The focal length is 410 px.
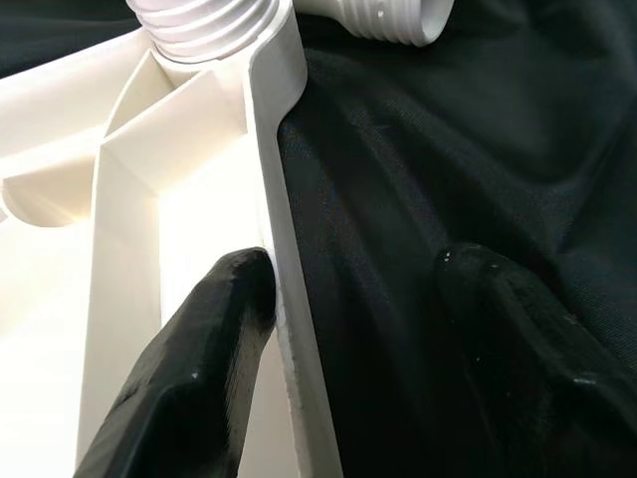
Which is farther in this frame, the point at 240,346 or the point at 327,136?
the point at 327,136

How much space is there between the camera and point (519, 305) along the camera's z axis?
0.067 m

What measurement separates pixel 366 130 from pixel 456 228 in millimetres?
54

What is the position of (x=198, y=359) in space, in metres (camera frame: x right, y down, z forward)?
(-0.019, 0.018, 0.061)

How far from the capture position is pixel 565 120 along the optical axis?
0.136 m

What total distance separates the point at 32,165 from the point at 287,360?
136mm

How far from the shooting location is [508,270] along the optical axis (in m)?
0.075

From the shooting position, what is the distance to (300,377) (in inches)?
3.44

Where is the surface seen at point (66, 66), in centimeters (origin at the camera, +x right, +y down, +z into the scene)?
(-10.0, -6.7, 15.7)

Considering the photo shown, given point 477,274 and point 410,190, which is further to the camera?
point 410,190

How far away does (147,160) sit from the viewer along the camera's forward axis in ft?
0.512

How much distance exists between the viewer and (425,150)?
142mm

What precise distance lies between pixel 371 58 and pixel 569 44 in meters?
0.075

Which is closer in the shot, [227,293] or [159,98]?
[227,293]

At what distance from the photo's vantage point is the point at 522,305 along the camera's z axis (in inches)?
2.64

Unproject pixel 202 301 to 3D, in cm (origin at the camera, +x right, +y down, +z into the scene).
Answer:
(-2.1, 1.1, 7.1)

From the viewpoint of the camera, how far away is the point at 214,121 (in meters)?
0.152

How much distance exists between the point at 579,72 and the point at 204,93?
0.135 meters

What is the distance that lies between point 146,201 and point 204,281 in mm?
97

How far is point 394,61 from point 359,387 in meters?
0.130

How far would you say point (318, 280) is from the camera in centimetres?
13.1
